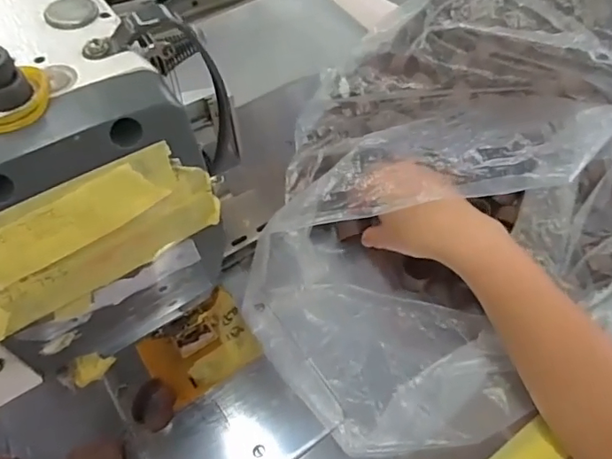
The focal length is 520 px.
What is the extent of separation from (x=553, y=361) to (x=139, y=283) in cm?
26.4

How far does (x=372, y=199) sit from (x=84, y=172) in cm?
19.5

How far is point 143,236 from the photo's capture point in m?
0.246

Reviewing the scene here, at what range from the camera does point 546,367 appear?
1.113ft

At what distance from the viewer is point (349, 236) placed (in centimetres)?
45.2

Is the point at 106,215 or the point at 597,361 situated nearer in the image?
the point at 106,215

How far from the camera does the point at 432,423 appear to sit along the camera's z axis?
374 millimetres

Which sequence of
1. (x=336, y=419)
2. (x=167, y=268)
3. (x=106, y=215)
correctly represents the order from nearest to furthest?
(x=106, y=215) → (x=167, y=268) → (x=336, y=419)

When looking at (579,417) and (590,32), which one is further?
(590,32)

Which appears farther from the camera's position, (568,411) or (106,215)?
(568,411)

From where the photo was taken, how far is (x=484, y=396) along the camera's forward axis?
0.382 meters

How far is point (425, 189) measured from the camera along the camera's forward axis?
1.161 feet

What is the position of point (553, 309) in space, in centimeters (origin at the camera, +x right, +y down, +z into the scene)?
(16.6, 5.4, 33.4)

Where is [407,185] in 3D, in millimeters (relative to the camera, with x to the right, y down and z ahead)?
(71, -30, 355)

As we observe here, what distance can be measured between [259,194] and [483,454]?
32.0cm

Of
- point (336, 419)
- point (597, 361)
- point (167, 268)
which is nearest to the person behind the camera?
point (167, 268)

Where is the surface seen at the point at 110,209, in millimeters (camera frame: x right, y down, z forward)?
(-80, -8, 226)

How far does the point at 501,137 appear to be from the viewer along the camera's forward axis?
38.2cm

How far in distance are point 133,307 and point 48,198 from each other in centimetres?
8.8

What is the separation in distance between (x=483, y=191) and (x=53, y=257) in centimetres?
26.3

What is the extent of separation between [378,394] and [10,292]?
261 mm

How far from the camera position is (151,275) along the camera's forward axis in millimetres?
263

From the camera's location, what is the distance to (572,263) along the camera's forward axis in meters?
0.408
